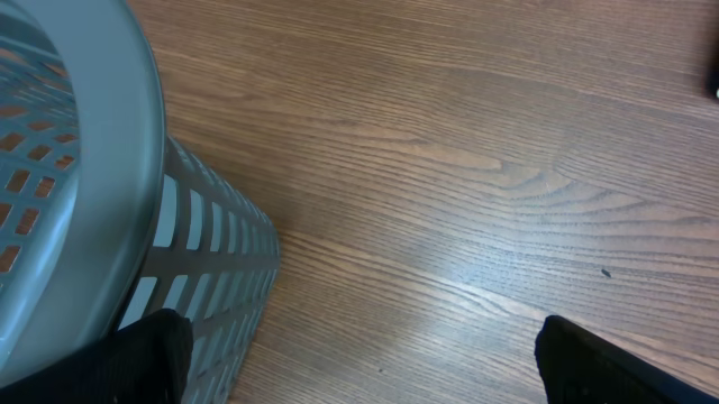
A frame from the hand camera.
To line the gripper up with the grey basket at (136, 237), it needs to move 0.048 m left.
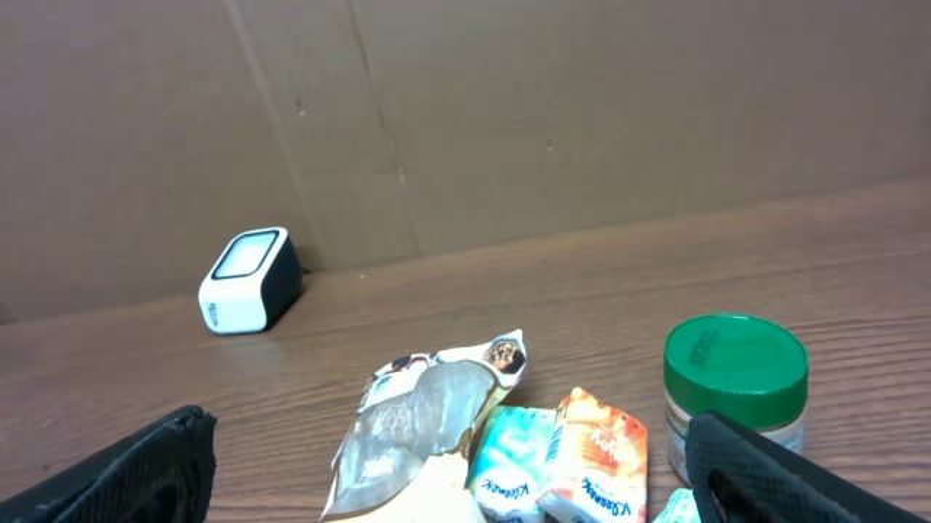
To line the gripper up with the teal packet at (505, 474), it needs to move 0.025 m right.
